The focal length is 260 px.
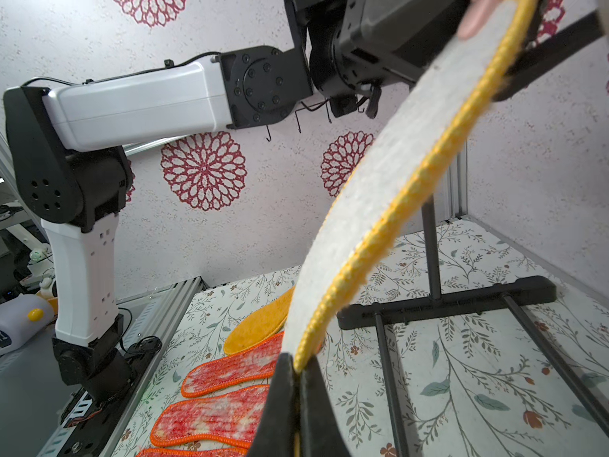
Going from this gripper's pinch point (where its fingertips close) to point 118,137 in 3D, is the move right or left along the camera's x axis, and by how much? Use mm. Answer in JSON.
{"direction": "left", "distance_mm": 171}

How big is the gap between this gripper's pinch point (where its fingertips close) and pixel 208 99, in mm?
206

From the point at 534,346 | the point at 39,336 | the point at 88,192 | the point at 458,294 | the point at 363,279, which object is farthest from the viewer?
the point at 39,336

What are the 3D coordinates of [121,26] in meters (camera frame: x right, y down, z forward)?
(-0.379, -0.388, 0.508)

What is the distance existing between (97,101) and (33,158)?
0.273 ft

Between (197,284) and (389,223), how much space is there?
74.6 cm

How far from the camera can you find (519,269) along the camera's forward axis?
1.476 ft

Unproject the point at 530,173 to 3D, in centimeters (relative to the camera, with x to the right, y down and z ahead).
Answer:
(39.6, -9.0, 45.8)

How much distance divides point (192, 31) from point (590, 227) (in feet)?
2.519

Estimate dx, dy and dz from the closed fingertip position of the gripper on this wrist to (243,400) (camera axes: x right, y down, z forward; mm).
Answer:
(-86, 182, 274)

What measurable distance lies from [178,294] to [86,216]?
0.482m

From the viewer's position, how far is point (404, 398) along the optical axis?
326mm

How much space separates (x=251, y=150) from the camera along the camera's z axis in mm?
619

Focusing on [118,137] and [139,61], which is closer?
[118,137]

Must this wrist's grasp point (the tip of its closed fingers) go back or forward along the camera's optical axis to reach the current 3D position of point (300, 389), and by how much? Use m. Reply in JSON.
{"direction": "back", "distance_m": 0.018}

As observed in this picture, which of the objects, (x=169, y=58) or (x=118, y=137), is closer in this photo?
(x=118, y=137)

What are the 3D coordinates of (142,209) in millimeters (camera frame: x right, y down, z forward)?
(-431, -48, 664)

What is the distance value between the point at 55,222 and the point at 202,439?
311 mm

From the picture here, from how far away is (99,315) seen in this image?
0.353m

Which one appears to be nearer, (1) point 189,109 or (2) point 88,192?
(1) point 189,109

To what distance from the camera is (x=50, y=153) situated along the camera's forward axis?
0.745ft

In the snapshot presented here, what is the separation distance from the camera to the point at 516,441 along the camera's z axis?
0.266 m

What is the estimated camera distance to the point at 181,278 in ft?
2.467

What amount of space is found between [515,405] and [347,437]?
0.620 feet

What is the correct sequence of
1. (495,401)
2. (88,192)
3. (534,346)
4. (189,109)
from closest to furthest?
(189,109) < (88,192) < (495,401) < (534,346)

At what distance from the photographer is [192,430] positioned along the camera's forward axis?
0.353 m

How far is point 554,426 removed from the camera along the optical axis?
0.877 ft
